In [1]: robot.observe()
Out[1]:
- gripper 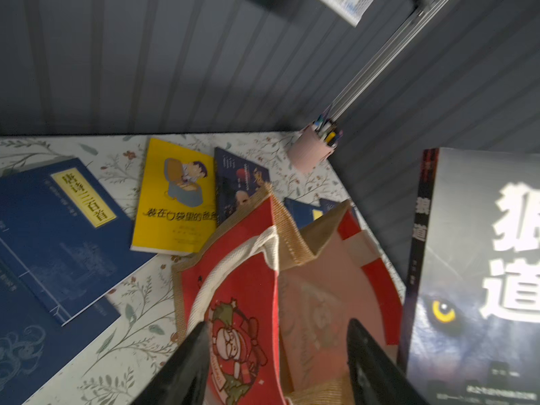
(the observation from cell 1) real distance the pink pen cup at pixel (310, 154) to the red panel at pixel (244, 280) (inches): 19
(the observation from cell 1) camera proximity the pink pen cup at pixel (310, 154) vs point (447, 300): point (447, 300)
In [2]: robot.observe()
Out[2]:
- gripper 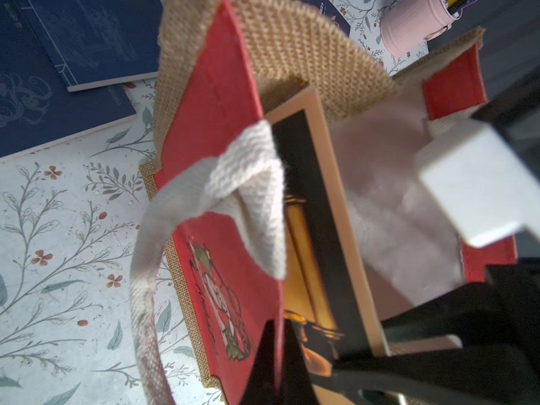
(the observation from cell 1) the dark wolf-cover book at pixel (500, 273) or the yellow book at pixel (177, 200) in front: dark wolf-cover book
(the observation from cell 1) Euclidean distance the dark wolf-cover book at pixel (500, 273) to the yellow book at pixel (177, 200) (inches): 16
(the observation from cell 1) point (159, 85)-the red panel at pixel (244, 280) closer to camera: red panel at pixel (244, 280)
